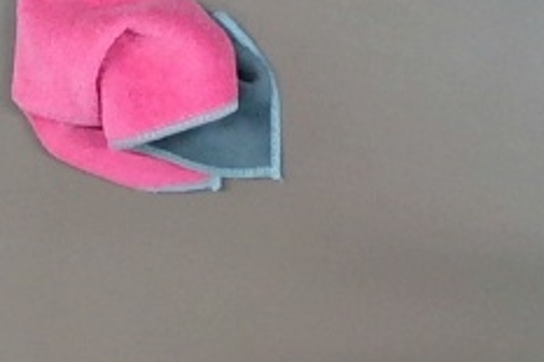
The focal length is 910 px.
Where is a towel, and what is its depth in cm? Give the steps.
Location: (145, 89)
Edge pixels: (16, 26), (279, 122)
Span in pixels = sqrt((279 - 16)**2 + (122 - 26)**2) = 280 px
Physical span ~ 17.2 cm
Depth = focal length * physical span / span in pixels = 910 * 17.2 / 280 = 55.9 cm
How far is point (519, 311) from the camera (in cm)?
61.3
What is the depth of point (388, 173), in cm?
58.8
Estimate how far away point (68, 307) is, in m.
0.61
